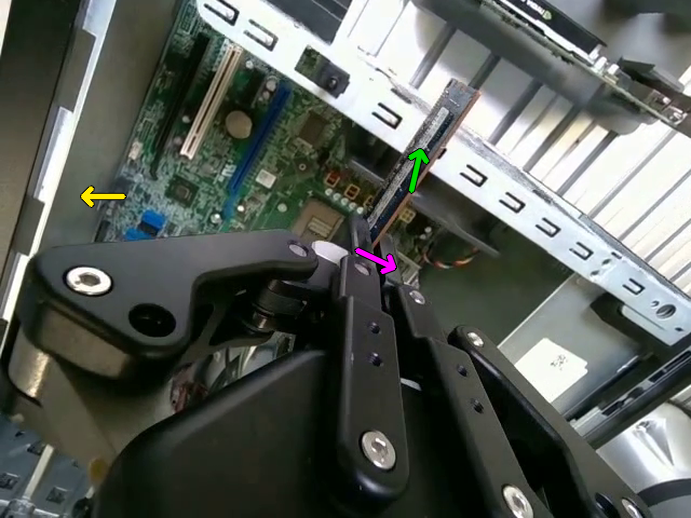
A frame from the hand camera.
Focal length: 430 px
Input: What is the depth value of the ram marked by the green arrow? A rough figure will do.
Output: 136 millimeters.
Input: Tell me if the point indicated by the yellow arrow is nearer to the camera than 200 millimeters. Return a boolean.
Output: False
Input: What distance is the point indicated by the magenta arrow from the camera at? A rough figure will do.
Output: 140 millimeters.
